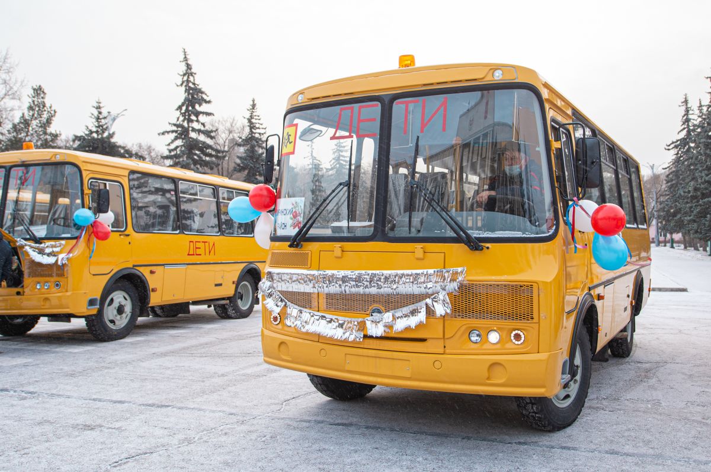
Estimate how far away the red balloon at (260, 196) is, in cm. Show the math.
Opposite edges: (262, 183), (262, 212)
Actual size ≈ 27.2 cm
Size in the image = 212 - 183 = 29 px
Focal length ≈ 640 px
Depth = focal length · actual size / size in the image = 640 · 27.2 / 29 = 600.3 cm
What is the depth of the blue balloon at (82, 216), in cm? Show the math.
Opposite edges: (72, 218), (95, 218)
Actual size ≈ 33.8 cm
Size in the image = 95 - 72 = 23 px
Depth = focal length · actual size / size in the image = 640 · 33.8 / 23 = 940.5 cm
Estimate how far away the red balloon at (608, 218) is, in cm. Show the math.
Opposite edges: (590, 219), (626, 219)
Actual size ≈ 28.2 cm
Size in the image = 626 - 590 = 36 px
Depth = focal length · actual size / size in the image = 640 · 28.2 / 36 = 501.3 cm
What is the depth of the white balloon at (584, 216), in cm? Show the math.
Opposite edges: (583, 199), (583, 232)
Actual size ≈ 26.0 cm
Size in the image = 232 - 199 = 33 px
Depth = focal length · actual size / size in the image = 640 · 26.0 / 33 = 504.2 cm
